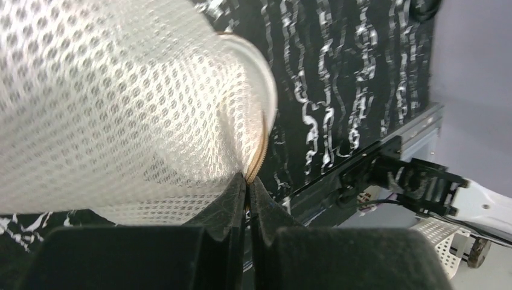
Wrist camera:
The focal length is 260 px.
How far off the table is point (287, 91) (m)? ~0.000 m
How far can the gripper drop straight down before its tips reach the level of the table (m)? ~0.153 m
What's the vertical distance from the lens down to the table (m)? ~0.267 m
